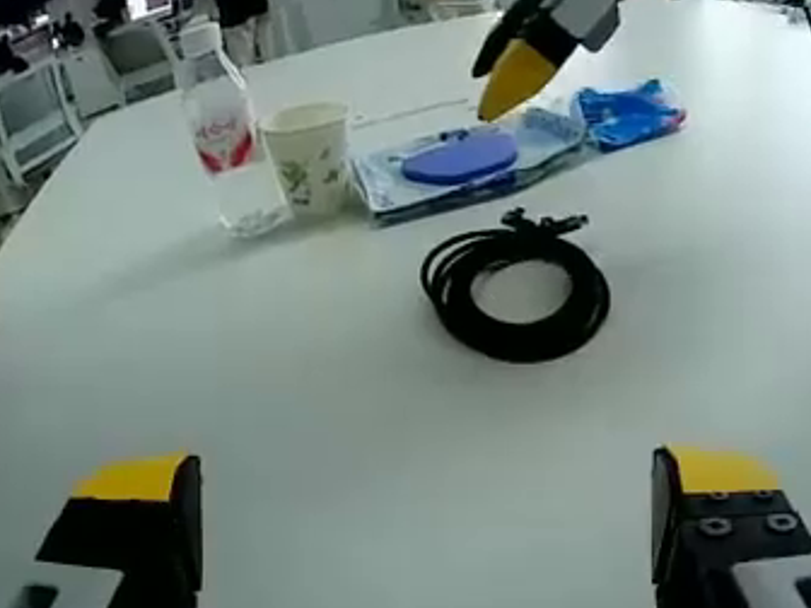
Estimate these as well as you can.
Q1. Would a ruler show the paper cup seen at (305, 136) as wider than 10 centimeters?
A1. No.

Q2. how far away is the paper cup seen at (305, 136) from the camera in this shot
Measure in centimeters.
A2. 37.2

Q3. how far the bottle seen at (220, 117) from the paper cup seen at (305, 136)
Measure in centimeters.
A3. 6.7

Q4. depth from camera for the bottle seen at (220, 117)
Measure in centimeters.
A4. 35.4

